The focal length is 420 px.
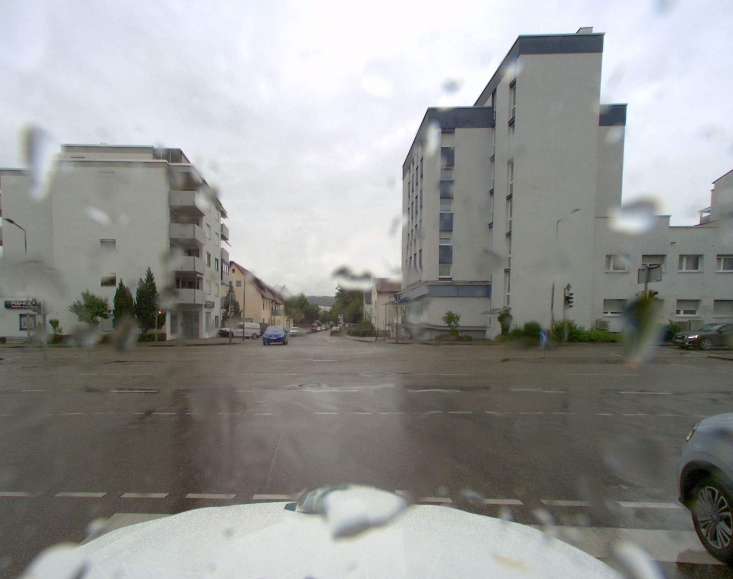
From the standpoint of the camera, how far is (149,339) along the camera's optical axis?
1228 inches

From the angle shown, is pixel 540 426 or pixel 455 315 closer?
pixel 540 426

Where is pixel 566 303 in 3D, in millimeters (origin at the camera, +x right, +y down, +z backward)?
(13107, 1075, -30340)

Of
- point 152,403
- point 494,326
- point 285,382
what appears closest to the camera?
point 152,403

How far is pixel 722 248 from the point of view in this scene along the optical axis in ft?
115

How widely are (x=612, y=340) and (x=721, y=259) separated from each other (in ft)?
39.6

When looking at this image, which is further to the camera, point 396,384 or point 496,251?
point 496,251

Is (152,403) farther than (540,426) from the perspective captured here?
Yes

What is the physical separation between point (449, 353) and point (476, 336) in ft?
50.8

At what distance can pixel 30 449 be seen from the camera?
18.0 feet

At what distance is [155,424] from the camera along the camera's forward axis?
7.31m

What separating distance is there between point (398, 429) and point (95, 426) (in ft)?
18.3

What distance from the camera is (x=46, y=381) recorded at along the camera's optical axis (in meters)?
13.2

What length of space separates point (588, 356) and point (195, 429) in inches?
755

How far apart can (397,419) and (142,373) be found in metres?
11.6

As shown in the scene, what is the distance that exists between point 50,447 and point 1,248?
40.0 m

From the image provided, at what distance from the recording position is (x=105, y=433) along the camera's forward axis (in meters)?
6.54

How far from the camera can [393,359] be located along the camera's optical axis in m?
20.8

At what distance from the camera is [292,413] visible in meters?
8.56

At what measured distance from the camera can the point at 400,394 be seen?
37.0 ft

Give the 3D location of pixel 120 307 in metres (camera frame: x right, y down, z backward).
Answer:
(-18.57, 1.27, -30.03)

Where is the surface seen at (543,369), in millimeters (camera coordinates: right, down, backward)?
(6730, 3136, -17200)

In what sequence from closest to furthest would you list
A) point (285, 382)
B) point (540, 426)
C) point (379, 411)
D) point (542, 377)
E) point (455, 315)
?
point (540, 426), point (379, 411), point (285, 382), point (542, 377), point (455, 315)
